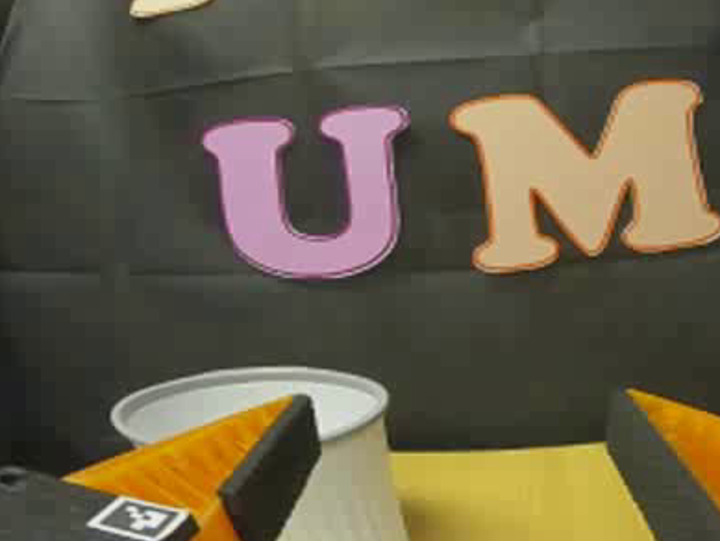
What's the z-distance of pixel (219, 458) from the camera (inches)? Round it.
5 inches.
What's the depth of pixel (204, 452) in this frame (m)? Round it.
0.13 metres.
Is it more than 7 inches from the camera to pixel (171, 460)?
Nope.
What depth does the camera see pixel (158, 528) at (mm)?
88 millimetres.
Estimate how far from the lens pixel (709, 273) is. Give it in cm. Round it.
58 centimetres.
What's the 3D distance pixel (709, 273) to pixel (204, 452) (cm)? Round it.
62 centimetres.
